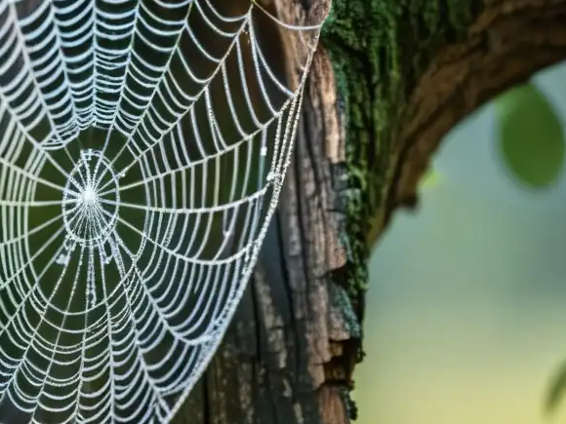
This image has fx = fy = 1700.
Q: Check whether the leafy foliage near 531,135 measures more than 0.062 metres from side to side.
A: No.
Q: What is the real-world size of the leafy foliage near 531,135 at its longest? Tell me briefly.
A: Measured along its longest side, the leafy foliage near 531,135 is about 0.057 metres.
Q: Along the viewing direction, how far away is the leafy foliage near 531,135? Tell me briefly.
A: The range from the camera to the leafy foliage near 531,135 is 0.932 metres.
